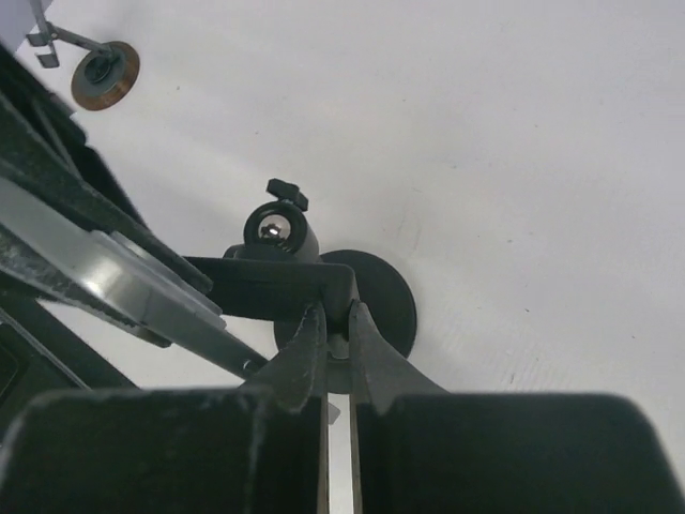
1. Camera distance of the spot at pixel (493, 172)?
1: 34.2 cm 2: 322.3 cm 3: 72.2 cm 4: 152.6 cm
1
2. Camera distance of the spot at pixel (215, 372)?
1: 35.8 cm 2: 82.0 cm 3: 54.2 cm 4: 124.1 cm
1
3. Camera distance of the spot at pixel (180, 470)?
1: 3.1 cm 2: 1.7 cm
1
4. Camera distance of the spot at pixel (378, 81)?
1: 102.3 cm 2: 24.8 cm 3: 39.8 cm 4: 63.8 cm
3
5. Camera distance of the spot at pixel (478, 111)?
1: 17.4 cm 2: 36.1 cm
2
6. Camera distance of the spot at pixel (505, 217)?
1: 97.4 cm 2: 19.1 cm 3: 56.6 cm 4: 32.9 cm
4
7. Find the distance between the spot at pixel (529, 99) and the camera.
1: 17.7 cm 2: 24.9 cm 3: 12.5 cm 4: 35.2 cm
4
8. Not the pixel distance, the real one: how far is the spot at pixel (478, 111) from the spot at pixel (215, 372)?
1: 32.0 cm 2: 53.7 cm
1
